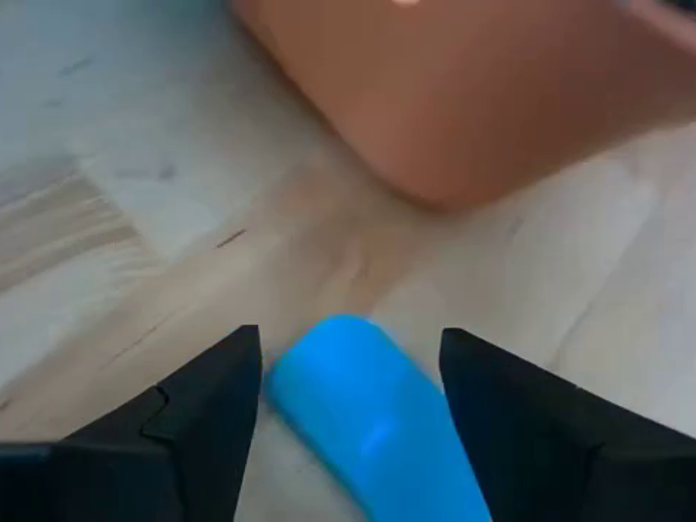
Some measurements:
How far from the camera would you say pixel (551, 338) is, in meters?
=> 0.127 m
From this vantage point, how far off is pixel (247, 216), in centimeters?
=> 11.2 cm
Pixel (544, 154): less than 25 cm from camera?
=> Yes
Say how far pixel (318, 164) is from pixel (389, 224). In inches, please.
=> 1.0 in
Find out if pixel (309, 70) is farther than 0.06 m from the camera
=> Yes
